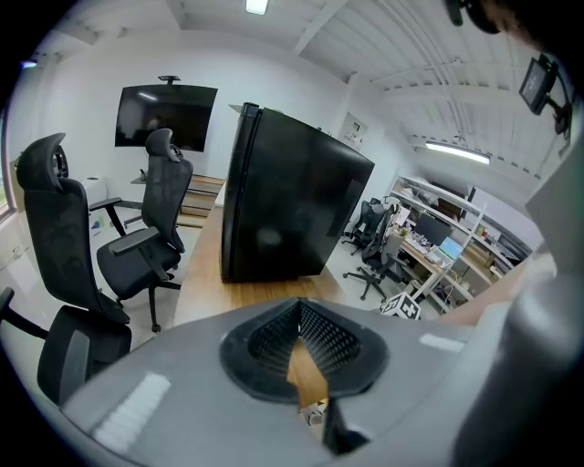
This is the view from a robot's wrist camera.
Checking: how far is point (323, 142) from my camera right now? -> The depth of point (323, 142) is 27.9 centimetres.
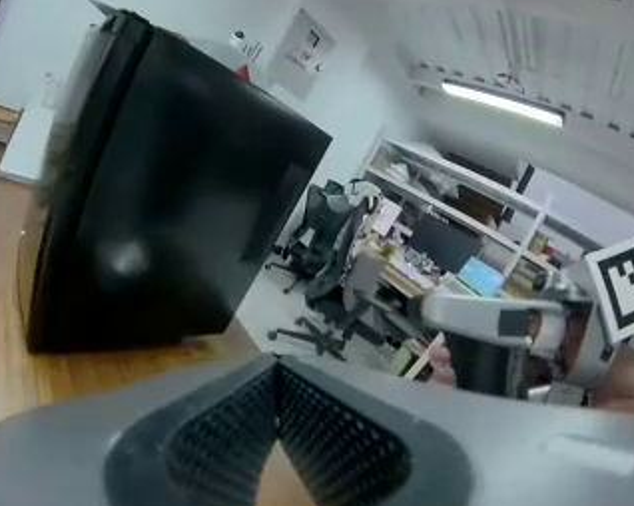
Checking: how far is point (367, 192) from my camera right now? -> The depth of point (367, 192) is 173.9 centimetres.
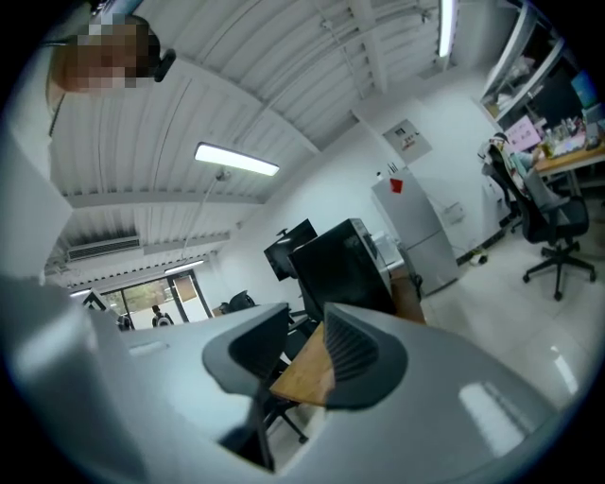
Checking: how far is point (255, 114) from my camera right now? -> The depth of point (255, 114) is 135.3 centimetres.
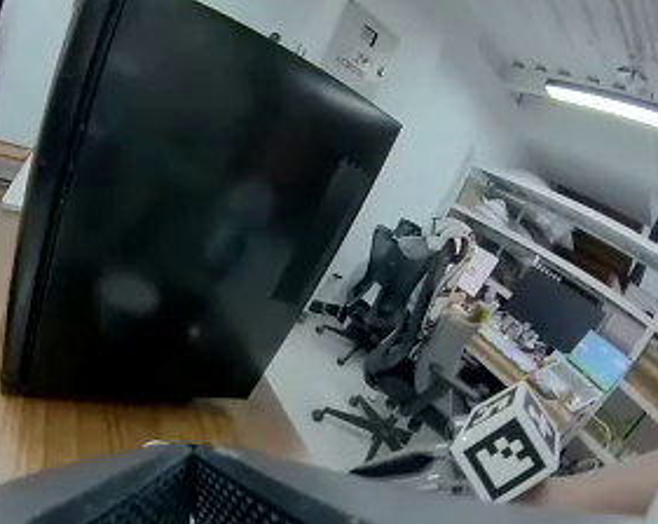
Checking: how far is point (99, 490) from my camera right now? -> The depth of point (99, 490) is 6.0 centimetres.
